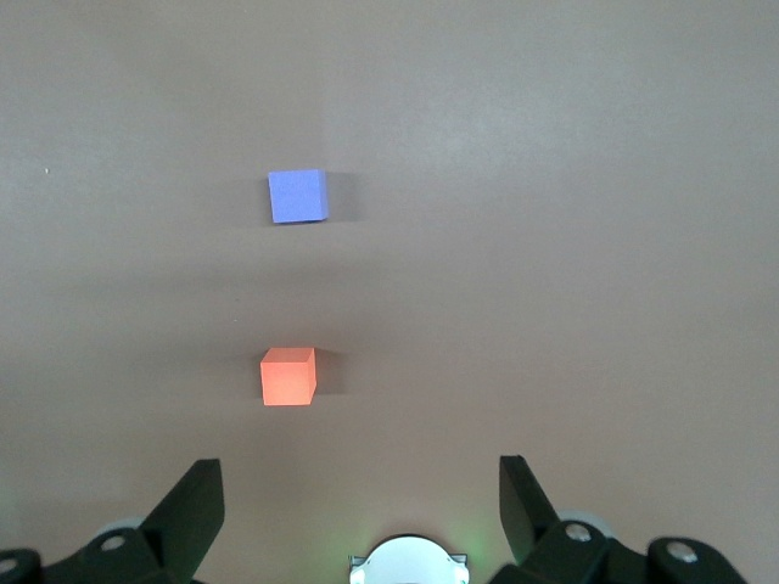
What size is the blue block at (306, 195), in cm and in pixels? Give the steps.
Actual size: about 6.9 cm
Endpoints: (270, 197), (327, 194)
Apparent size = sqrt((327 - 270)^2 + (197 - 194)^2) = 57 px
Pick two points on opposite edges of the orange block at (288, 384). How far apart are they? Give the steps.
Actual size: about 7.5 cm
Endpoints: (288, 348), (288, 404)
Apparent size = 404 - 348 = 56 px
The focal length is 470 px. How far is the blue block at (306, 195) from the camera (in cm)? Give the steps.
Depth = focal length * actual size / apparent size = 470 * 6.9 / 57 = 56.9 cm
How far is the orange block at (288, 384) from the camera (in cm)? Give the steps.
Depth = focal length * actual size / apparent size = 470 * 7.5 / 56 = 62.9 cm
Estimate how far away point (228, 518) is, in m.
0.735
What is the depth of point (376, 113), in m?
0.595
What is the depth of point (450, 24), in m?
0.571
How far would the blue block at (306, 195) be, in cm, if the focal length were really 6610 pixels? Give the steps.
Depth = focal length * actual size / apparent size = 6610 * 6.9 / 57 = 800.2 cm
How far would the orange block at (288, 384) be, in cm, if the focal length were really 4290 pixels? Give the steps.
Depth = focal length * actual size / apparent size = 4290 * 7.5 / 56 = 574.6 cm
